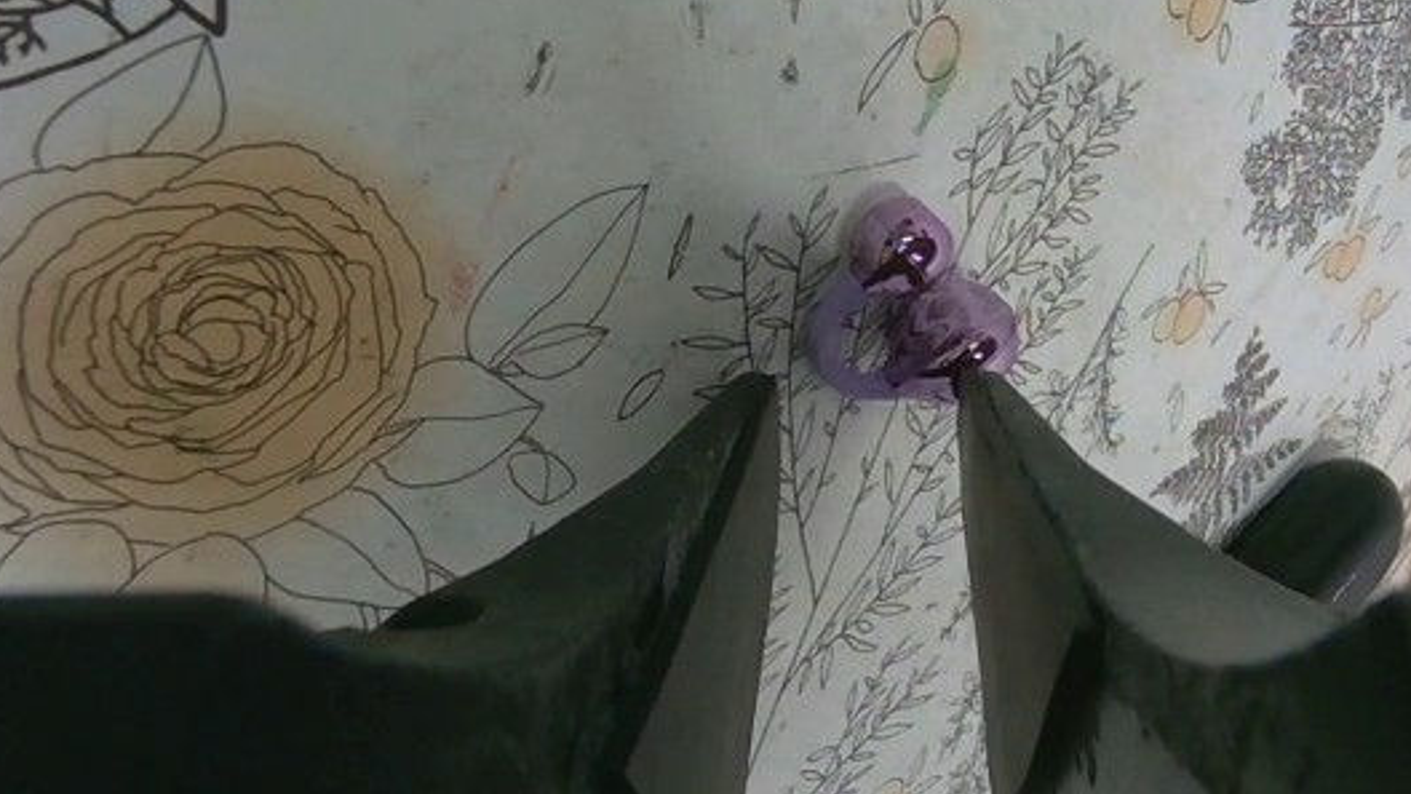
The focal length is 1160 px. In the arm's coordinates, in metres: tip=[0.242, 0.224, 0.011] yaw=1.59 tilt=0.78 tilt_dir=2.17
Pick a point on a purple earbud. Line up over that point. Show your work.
Purple earbud: at (950, 327)
Where the gripper would land: (830, 371)
Offset right in the image ≈ 0.013 m
Offset up in the image ≈ 0.006 m
Image right, in the arm's axes = (cos(yaw), sin(yaw)) = (cos(1.59), sin(1.59)) = (-0.019, 1.000)
Image up, in the arm's axes = (-sin(yaw), cos(yaw)) = (-1.000, -0.019)
Move = offset right * image right + offset up * image up = 0.013 * (-0.019, 1.000) + 0.006 * (-1.000, -0.019) = (-0.006, 0.013) m
Goal = tip + move = (0.242, 0.224) + (-0.006, 0.013) = (0.236, 0.237) m
Length of the move = sqrt((-0.006)^2 + 0.013^2) = 0.014 m
Lined up before moving (within 0.02 m)? 0.014 < 0.02, so yes
